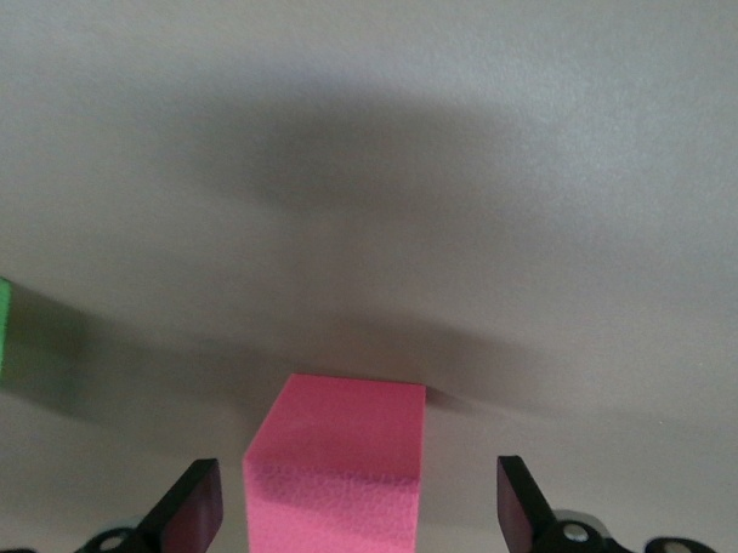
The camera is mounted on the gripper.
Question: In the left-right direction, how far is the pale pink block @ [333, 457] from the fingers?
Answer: Left 9mm.

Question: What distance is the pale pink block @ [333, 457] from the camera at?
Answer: 160mm.

